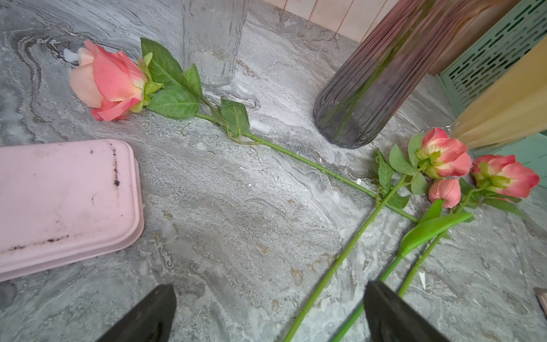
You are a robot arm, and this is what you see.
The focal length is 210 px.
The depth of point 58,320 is 0.15 m.
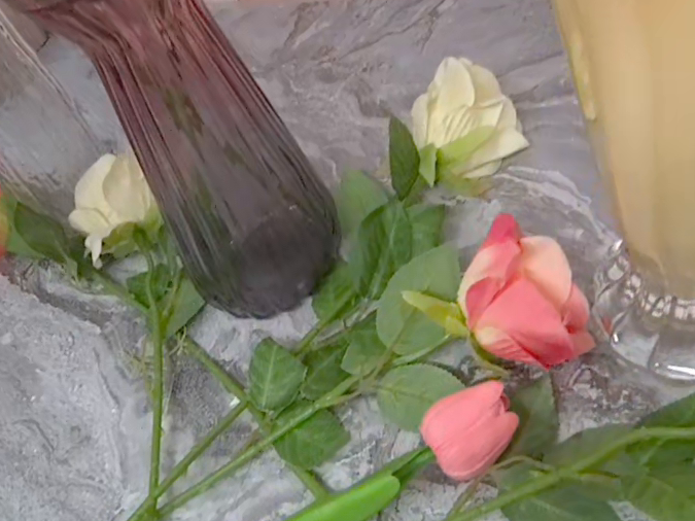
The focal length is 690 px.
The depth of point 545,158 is 0.46 m.
